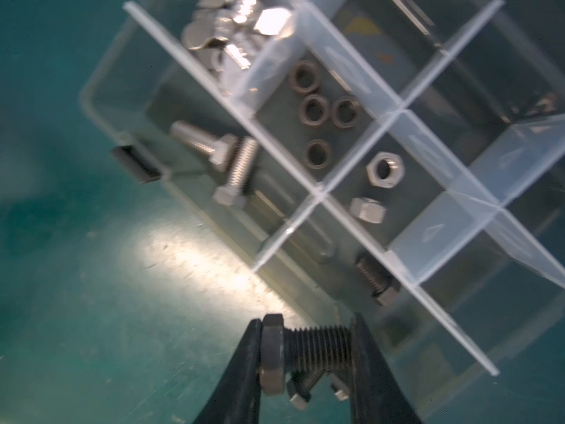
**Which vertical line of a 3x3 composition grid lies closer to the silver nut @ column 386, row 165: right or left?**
Right

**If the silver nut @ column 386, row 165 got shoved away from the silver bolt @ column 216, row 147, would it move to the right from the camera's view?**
Yes

